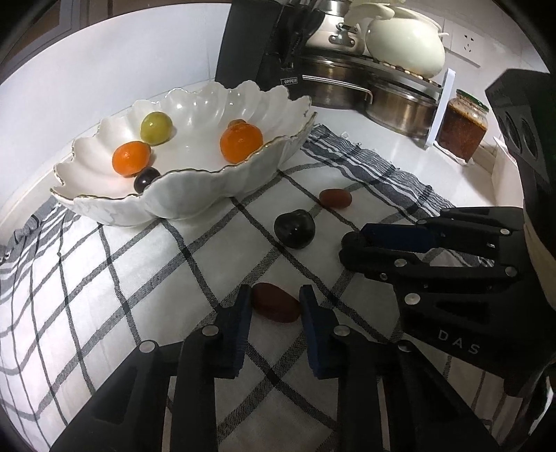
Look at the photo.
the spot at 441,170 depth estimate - 10 inches.
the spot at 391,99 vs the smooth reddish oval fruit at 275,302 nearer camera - The smooth reddish oval fruit at 275,302.
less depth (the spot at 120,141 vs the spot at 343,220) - The spot at 343,220.
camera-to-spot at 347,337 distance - 3 inches.
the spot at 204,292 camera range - 5 inches.
